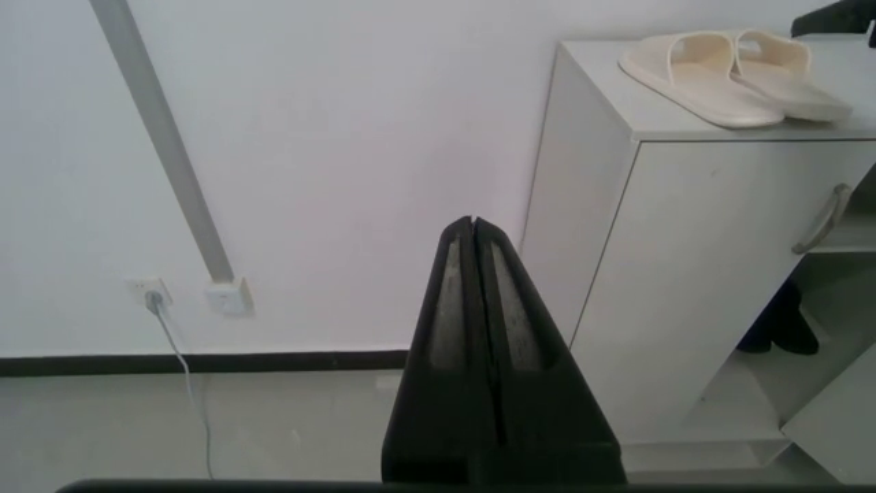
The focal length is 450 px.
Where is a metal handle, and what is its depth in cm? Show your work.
Location: (841, 196)
Edge pixels: (802, 254), (849, 187)
Apparent span = sqrt((849 - 802)**2 + (254 - 187)**2) = 82 px
Actual span ~ 7.5 cm
Distance from the camera = focal length * actual span / apparent span = 450 * 7.5 / 82 = 41.2 cm
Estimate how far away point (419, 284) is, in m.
0.76
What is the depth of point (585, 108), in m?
0.45
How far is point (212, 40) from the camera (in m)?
0.51
